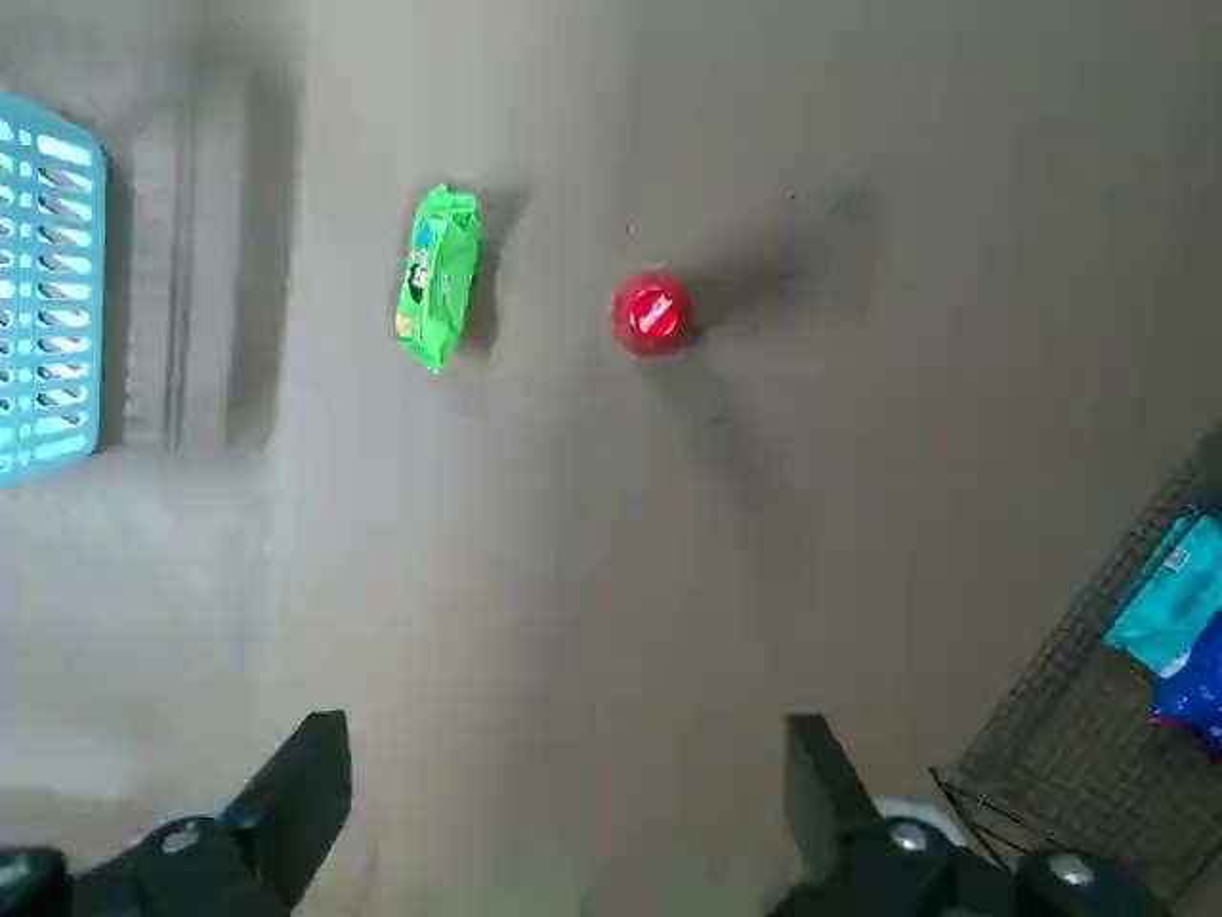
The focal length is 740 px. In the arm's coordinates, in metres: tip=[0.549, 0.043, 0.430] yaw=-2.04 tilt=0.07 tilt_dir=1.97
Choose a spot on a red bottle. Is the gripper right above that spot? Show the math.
Red bottle: pixel (652, 312)
Going straight down, the gripper lands at: (628, 441)
Gap right in the image ≈ 0.017 m
Gap up in the image ≈ 0.092 m
Image right, in the arm's axes = (cos(yaw), sin(yaw)) = (cos(-2.04), sin(-2.04)) = (-0.452, -0.892)
Image up, in the arm's axes = (-sin(yaw), cos(yaw)) = (0.892, -0.452)
Move = gap right × image right + gap up × image up = 0.017 × (-0.452, -0.892) + 0.092 × (0.892, -0.452) = (0.074, -0.057) m
Goal = tip + move = (0.549, 0.043) + (0.074, -0.057) = (0.623, -0.014) m
Length of the move = √(0.074² + (-0.057)²) = 0.093 m
Lined up (within 0.02 m)? 0.093 ≥ 0.02, so no
